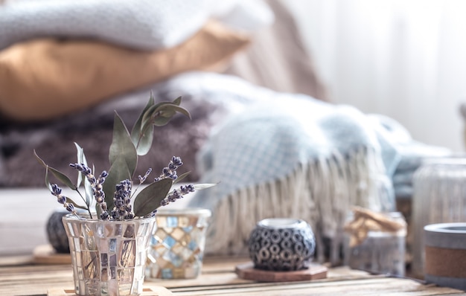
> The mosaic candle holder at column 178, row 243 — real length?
0.10m
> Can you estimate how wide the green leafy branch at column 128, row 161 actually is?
0.09m
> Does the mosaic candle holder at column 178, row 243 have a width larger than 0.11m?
no
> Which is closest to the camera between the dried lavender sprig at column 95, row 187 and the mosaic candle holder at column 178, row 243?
the dried lavender sprig
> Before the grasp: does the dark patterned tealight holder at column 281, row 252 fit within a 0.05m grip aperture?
no
